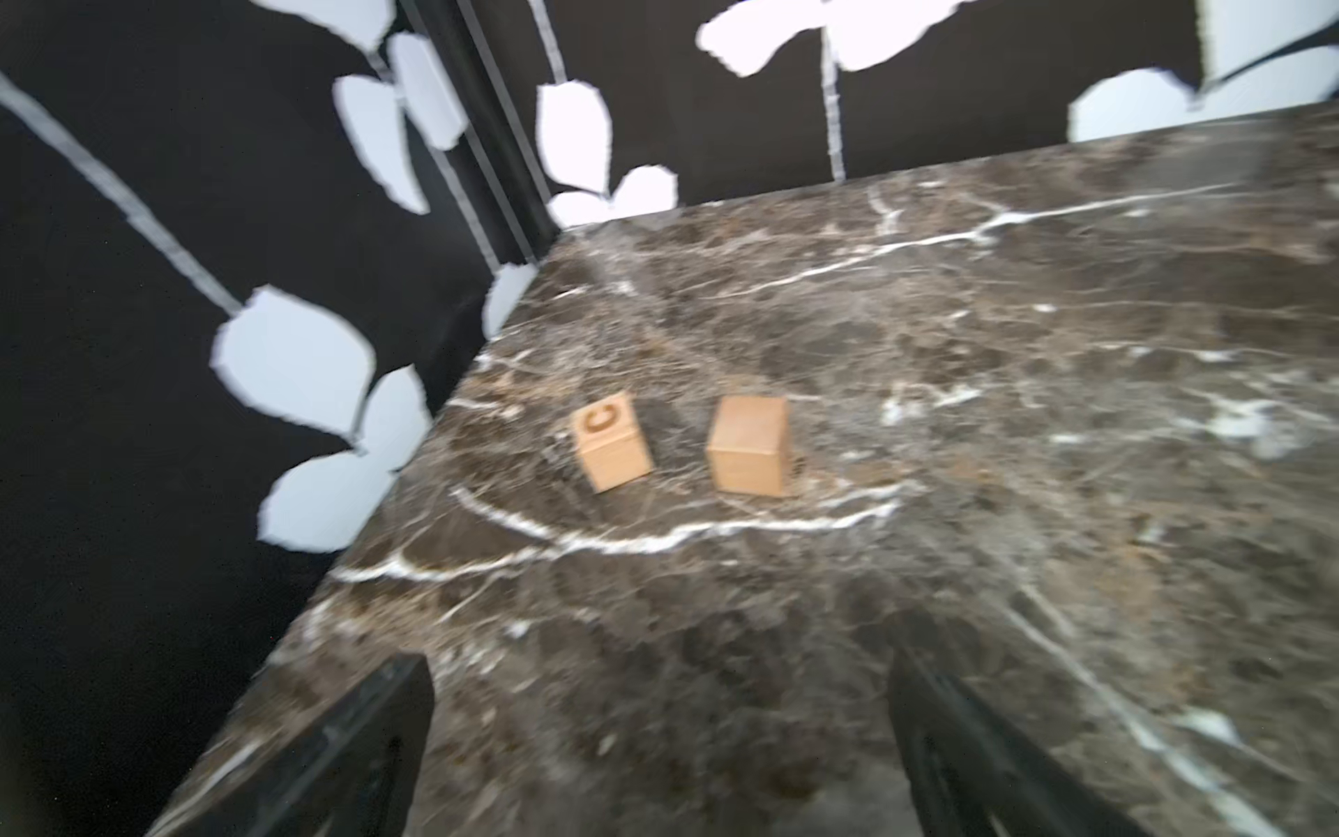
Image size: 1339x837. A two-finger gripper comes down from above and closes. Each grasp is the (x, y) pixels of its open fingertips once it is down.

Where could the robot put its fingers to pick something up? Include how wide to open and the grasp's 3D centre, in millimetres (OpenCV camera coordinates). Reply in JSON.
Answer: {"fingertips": [[701, 454], [816, 467]], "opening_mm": 52, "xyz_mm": [44, 23, 212]}

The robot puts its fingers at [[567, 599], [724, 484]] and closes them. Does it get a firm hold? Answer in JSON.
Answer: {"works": false, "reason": "misses"}

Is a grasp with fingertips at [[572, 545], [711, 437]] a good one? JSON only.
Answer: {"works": false, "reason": "slips"}

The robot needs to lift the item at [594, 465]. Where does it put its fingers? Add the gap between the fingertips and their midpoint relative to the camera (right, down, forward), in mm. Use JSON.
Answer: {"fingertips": [[570, 472], [666, 435]], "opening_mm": 51, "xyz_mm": [-20, 22, 238]}

